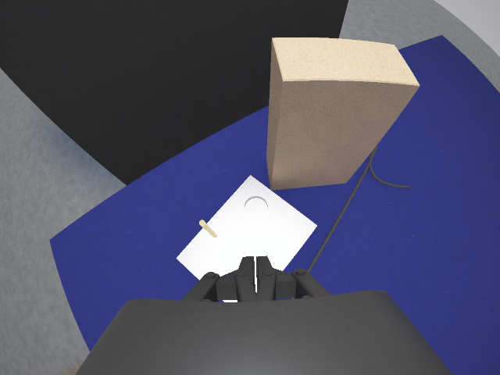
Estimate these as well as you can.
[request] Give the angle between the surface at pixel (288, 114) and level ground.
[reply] approximately 90 degrees
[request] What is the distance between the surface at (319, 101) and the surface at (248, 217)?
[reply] approximately 14.1 cm
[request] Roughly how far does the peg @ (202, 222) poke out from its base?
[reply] approximately 5.9 cm
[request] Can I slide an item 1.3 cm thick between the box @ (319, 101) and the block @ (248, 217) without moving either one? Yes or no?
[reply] no
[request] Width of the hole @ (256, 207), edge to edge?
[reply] approximately 2.4 cm
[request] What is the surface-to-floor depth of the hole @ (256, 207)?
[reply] approximately 0.7 cm
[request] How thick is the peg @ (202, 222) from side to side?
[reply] approximately 0.5 cm
